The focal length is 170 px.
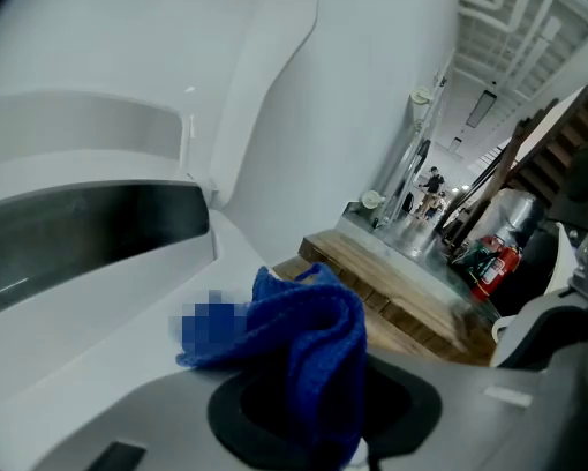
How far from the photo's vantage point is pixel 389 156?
3.908 feet

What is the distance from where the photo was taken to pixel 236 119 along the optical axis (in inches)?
6.10

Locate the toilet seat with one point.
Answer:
(72, 348)

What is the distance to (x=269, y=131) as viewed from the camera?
0.412m

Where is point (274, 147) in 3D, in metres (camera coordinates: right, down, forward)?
(-0.055, -0.240, 0.456)

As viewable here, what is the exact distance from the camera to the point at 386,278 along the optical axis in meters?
0.784

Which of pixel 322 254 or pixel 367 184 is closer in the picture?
pixel 322 254

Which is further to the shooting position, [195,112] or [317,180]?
[317,180]

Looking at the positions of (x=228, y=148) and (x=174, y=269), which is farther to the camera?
(x=228, y=148)

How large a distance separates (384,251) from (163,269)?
1.072 metres

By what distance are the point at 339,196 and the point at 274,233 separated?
466mm

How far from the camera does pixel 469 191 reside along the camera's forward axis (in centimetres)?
246.1

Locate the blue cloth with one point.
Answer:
(307, 343)

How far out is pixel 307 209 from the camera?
0.757 metres

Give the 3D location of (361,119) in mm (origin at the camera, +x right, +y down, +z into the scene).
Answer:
(277, -512, 659)

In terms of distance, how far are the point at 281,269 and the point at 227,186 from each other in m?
0.626

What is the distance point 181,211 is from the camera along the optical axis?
4.33 inches

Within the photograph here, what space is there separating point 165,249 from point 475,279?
5.304ft

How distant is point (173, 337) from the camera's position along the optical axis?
0.271ft
